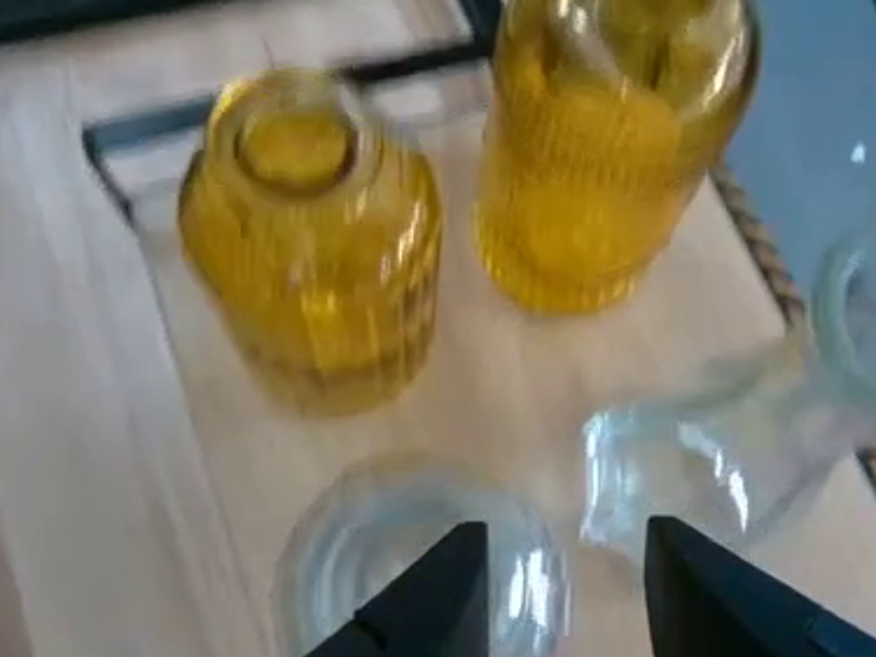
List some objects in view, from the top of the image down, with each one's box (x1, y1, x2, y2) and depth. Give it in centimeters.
1. yellow glass bottle: [474, 0, 757, 313], 17.0 cm
2. yellow glass bottle: [178, 70, 442, 414], 15.4 cm

